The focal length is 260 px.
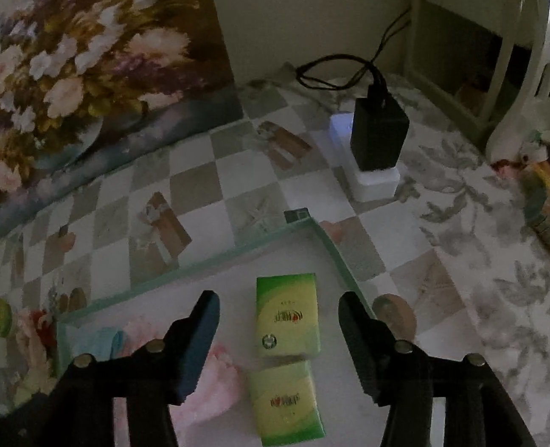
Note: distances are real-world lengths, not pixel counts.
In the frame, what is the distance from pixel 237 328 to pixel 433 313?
17.2 cm

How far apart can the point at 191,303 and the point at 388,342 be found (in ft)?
0.606

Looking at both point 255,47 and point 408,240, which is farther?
point 255,47

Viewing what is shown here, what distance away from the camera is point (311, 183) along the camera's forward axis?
0.276 m

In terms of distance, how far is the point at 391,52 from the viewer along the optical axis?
0.375 metres

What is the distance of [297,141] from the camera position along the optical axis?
31.0cm

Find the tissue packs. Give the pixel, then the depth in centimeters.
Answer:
(288,319), 18.1 centimeters

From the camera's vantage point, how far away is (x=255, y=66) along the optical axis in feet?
1.255

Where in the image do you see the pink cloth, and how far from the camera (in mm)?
[213, 377], 178 mm

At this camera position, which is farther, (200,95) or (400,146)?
(200,95)

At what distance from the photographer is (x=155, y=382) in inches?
2.36

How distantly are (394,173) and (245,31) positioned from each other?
31.3cm

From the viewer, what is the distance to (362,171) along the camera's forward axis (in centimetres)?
24.5

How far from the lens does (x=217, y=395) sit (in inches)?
6.63

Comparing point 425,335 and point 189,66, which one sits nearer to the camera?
point 425,335

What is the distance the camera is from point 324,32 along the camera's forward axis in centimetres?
34.5

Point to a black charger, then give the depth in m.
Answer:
[378, 131], 0.201 m

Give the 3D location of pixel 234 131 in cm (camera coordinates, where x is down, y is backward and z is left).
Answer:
(-12.5, -33.8, 5.5)

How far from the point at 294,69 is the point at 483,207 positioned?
0.352 meters

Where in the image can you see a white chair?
(548, 55)

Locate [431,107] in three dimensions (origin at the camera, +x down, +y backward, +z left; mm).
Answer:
(-189, -337, -254)
